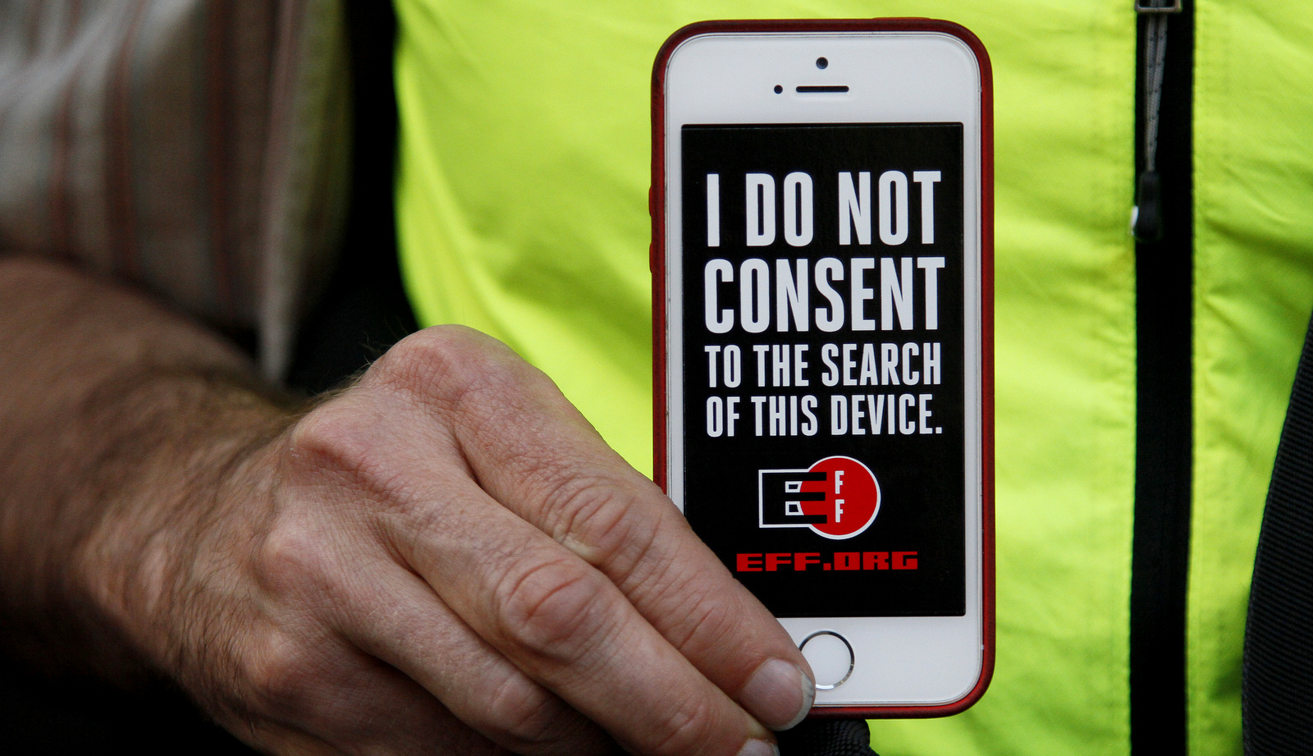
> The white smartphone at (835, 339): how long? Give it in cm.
12.6 cm.
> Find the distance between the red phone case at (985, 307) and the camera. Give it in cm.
23.1 cm.
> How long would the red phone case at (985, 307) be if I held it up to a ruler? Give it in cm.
13.0 cm.
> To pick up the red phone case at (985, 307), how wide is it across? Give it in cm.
6.3 cm.
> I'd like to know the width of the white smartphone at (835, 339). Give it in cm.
6.1 cm.
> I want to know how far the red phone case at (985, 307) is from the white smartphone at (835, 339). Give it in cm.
2.8 cm.
